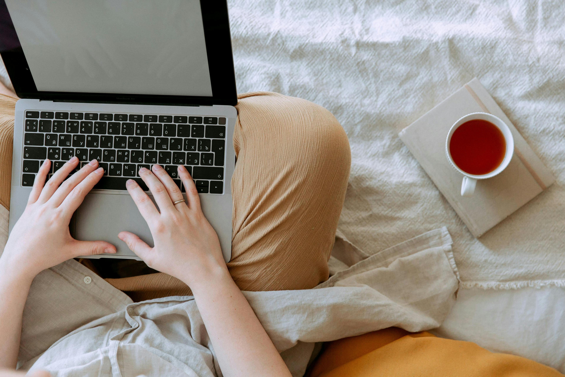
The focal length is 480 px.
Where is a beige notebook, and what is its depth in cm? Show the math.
Location: (488, 189)
Endpoints: (429, 111), (517, 208)
Apparent span = √((517 - 429)² + (208 - 111)²) = 131 px
Real span ≈ 21.3 cm
Distance from the camera = focal length × real span / apparent span = 480 × 21.3 / 131 = 78.0 cm
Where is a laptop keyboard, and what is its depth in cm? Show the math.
Location: (128, 146)
Endpoints: (25, 139), (223, 152)
Apparent span = √((223 - 25)² + (152 - 139)²) = 198 px
Real span ≈ 26.2 cm
Distance from the camera = focal length × real span / apparent span = 480 × 26.2 / 198 = 63.5 cm
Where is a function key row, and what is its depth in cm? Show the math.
Location: (123, 117)
Endpoints: (25, 114), (224, 121)
Apparent span = √((224 - 25)² + (121 - 114)²) = 199 px
Real span ≈ 26.1 cm
Distance from the camera = focal length × real span / apparent span = 480 × 26.1 / 199 = 63.0 cm
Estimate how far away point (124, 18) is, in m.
0.57
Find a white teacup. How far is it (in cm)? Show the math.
Location: (501, 167)
Endpoints: (464, 195), (494, 116)
Apparent span = √((494 - 464)² + (195 - 116)²) = 85 px
Real span ≈ 12.5 cm
Distance from the camera = focal length × real span / apparent span = 480 × 12.5 / 85 = 70.6 cm
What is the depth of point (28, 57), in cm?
60.8
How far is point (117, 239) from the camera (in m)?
0.64
